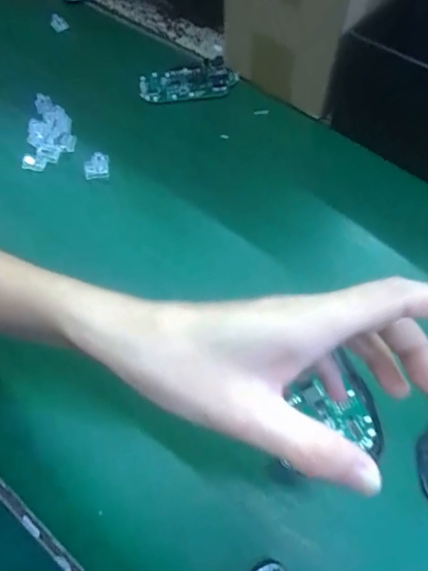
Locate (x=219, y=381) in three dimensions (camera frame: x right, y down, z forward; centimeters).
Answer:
(0.2, 3.5, 14.9)

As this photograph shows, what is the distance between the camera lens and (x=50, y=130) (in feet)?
1.351

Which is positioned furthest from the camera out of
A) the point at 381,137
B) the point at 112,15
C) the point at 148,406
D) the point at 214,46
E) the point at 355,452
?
the point at 112,15

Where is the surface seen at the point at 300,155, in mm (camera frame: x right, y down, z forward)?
(92, -137, 438)

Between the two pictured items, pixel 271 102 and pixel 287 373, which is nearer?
pixel 287 373

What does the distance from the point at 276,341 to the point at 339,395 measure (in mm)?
95

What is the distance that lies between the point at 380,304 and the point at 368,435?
14.1 centimetres

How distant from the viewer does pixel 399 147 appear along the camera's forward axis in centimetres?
39.5

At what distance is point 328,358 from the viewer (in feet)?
0.709

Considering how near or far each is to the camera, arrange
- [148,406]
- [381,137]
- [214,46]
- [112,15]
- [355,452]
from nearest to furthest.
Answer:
[355,452] < [148,406] < [381,137] < [214,46] < [112,15]

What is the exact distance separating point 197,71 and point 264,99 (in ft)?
0.267

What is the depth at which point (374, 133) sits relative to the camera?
1.330 ft

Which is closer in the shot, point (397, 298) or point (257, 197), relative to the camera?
point (397, 298)

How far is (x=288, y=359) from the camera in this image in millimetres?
153

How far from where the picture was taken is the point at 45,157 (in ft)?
1.309

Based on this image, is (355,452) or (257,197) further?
(257,197)

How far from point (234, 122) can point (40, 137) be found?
19.0cm

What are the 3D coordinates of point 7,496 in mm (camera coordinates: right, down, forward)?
(-134, 137, 268)

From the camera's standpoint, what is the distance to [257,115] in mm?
418

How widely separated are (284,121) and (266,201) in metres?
0.093

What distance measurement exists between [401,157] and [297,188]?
0.110m

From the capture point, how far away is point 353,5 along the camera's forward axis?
30.6 cm

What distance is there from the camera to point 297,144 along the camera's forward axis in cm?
43.1
